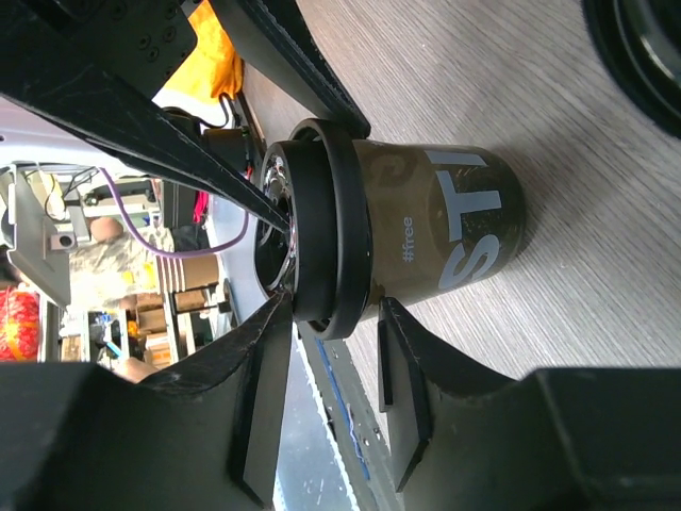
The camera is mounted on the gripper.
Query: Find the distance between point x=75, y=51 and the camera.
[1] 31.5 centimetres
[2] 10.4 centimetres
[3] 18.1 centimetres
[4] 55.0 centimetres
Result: 2
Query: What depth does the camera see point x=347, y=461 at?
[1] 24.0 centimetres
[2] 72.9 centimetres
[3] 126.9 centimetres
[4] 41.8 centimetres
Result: 4
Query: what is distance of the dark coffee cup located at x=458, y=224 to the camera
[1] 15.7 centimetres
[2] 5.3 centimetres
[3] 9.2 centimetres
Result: 1
